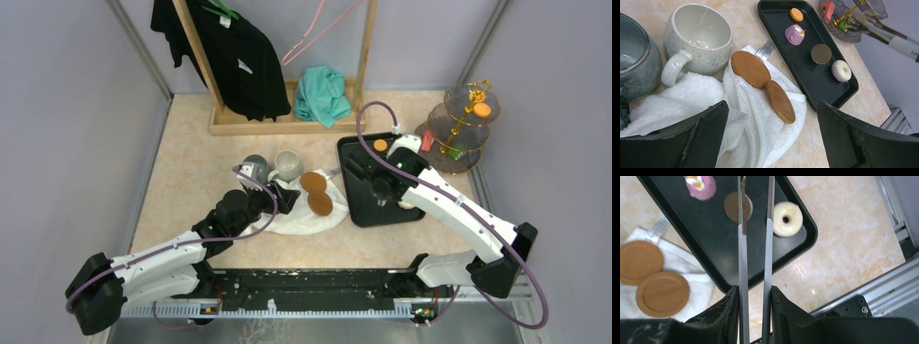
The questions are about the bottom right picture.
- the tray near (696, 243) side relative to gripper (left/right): left
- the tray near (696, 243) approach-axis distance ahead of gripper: 0.177m
